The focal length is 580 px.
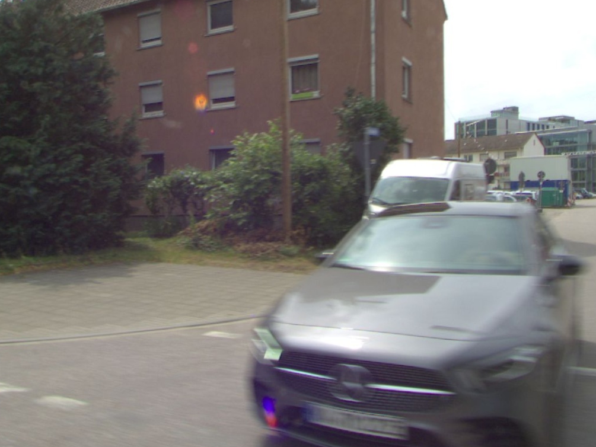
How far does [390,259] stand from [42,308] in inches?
209

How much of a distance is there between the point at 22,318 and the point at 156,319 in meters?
1.85

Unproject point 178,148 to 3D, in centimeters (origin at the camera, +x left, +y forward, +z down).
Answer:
(482, 2285, -289)

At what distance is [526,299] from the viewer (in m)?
3.59

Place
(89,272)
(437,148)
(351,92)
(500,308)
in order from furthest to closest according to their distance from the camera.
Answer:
1. (437,148)
2. (351,92)
3. (89,272)
4. (500,308)

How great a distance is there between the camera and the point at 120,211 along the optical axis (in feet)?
53.3

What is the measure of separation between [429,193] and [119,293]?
37.1 feet

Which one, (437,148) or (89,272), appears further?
(437,148)

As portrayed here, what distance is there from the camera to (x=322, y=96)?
66.1ft

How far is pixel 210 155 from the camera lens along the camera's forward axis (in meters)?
22.4

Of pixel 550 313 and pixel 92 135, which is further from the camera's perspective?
pixel 92 135

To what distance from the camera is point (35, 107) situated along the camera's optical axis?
14.8 meters

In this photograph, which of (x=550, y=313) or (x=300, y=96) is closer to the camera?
(x=550, y=313)

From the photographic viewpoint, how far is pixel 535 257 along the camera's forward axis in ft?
13.5

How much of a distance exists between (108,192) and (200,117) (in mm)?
8897

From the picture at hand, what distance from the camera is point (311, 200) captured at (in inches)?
585

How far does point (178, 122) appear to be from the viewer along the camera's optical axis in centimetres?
2282

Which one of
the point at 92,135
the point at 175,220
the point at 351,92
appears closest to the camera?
the point at 92,135

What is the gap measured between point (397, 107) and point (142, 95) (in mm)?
10436

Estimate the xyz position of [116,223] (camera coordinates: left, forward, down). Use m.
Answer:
(5.37, 16.66, 0.00)

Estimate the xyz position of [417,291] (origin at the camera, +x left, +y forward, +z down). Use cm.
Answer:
(-73, 374, 41)

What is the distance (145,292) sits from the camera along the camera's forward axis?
965 centimetres

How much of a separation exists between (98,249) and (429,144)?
49.3 feet
